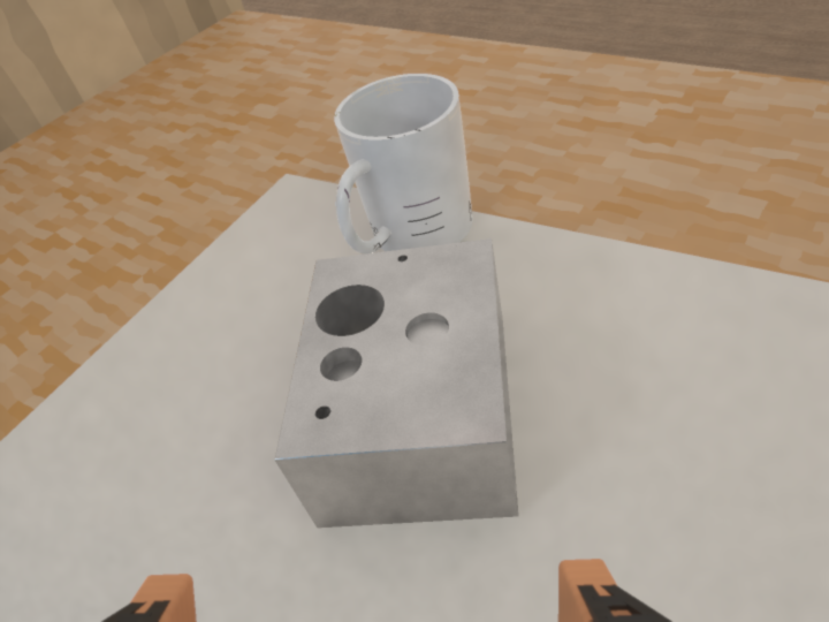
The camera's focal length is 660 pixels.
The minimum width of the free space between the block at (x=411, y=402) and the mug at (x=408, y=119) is 46 millimetres.
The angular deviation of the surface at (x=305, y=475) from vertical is 0 degrees.
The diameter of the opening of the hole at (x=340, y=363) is 25 millimetres.
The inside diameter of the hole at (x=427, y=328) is 26 millimetres.
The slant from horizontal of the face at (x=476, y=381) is 0 degrees.
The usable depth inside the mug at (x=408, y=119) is 113 millimetres.
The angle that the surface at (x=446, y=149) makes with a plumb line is 2 degrees.
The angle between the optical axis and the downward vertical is 46 degrees.
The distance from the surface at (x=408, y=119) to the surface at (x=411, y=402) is 292 millimetres.
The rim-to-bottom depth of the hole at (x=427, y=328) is 6 millimetres.
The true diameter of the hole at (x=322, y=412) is 9 millimetres.
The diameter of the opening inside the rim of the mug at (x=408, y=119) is 88 millimetres.
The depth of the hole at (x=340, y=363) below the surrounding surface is 12 millimetres.
